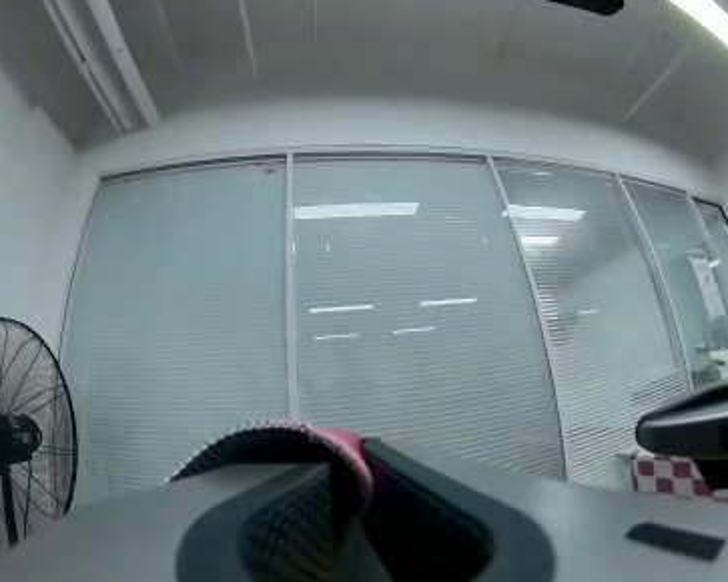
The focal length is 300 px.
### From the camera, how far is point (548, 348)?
About 4.0 feet

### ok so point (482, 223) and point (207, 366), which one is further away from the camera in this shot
Point (482, 223)

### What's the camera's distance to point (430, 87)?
About 5.8 feet

